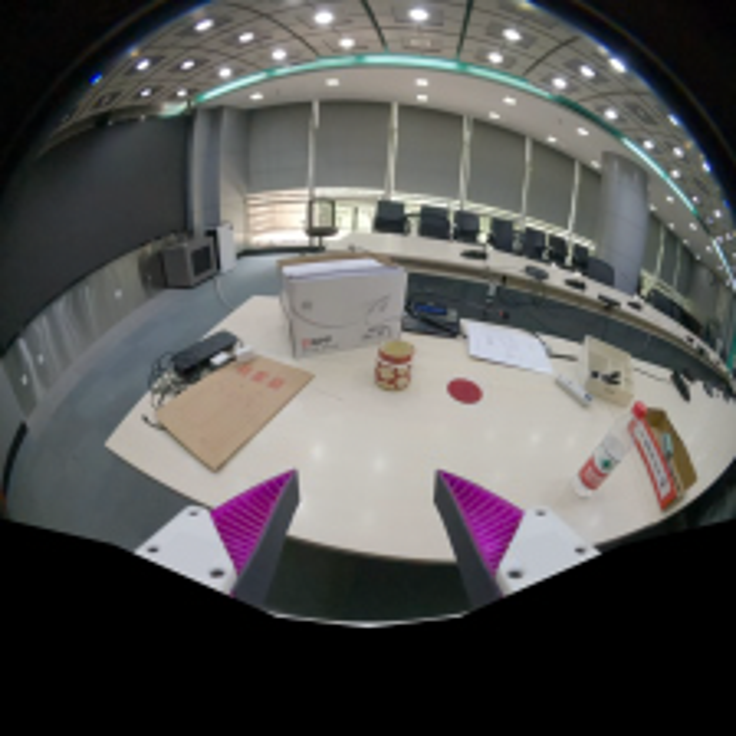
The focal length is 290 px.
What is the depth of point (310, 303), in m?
0.666
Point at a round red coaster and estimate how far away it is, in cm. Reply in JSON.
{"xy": [461, 389], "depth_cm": 68.2}
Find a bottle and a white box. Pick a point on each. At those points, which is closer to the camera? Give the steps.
Bottle: pixel (596, 478), depth ~ 37.8 cm
White box: pixel (330, 303), depth ~ 68.4 cm
Depths: 37.8 < 68.4
Closer to the camera: bottle
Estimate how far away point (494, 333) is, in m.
0.915
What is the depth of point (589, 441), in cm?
53.4
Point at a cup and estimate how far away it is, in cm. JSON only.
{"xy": [395, 359], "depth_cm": 61.8}
